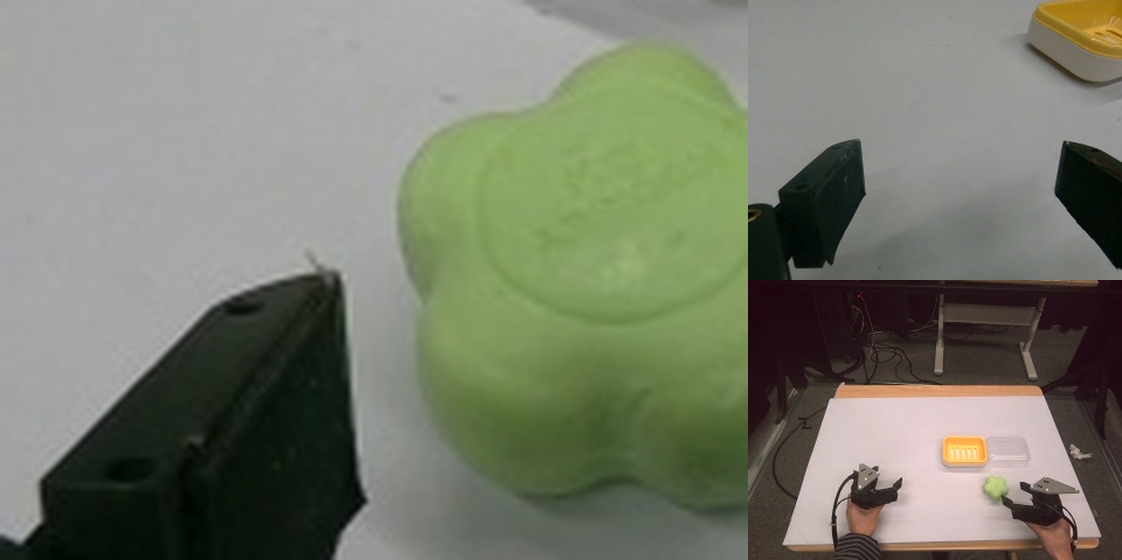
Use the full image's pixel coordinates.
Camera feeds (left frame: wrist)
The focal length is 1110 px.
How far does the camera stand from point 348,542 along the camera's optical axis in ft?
0.514

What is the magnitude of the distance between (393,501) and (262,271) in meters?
0.050

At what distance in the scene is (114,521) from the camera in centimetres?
7.1

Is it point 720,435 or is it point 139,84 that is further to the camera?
point 139,84

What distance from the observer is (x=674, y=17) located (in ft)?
0.662

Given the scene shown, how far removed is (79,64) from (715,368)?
0.509 ft

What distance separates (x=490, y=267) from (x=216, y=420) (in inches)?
2.49

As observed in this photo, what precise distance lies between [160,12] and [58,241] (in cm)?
5.8

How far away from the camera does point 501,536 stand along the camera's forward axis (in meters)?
0.151

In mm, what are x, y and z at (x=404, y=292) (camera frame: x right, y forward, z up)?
(6, 180, -2)

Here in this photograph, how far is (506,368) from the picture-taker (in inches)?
5.07

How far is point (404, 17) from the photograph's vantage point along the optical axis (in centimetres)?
22.0

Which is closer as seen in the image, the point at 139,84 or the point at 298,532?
the point at 298,532

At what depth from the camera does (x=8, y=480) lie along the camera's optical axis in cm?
17.8

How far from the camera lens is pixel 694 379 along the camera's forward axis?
0.397ft

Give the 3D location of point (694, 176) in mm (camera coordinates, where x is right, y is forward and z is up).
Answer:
(40, 135, 13)

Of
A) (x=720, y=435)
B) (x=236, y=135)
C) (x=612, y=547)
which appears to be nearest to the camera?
(x=720, y=435)
